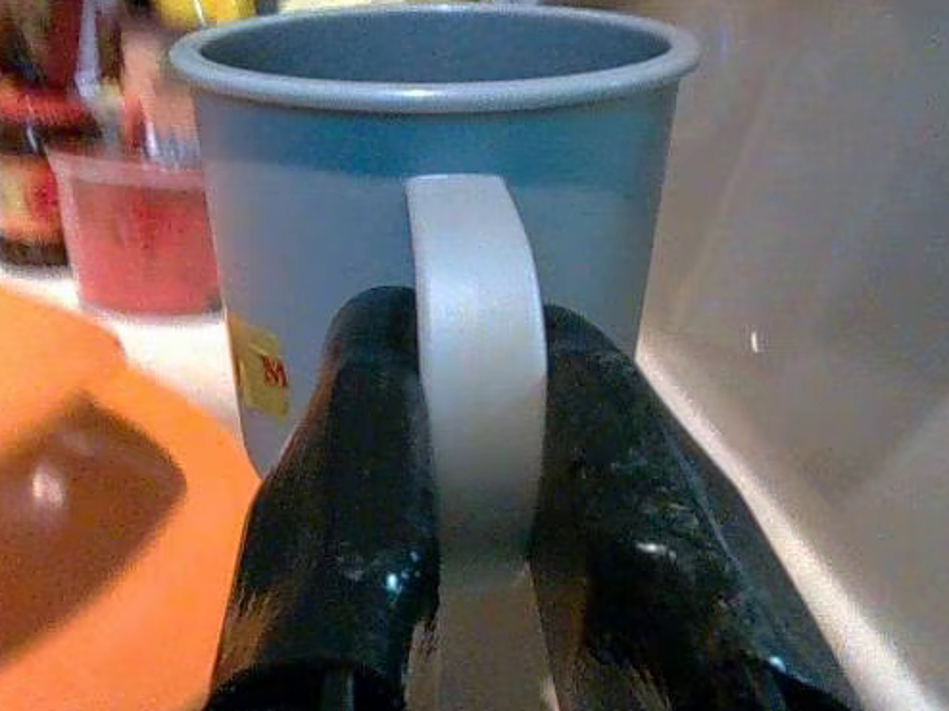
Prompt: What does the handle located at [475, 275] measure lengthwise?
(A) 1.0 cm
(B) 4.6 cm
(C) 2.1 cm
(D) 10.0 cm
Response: B

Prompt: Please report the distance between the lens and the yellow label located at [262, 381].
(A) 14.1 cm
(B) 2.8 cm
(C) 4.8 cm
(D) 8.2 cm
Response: A

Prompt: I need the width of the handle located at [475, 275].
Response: 1.1 cm

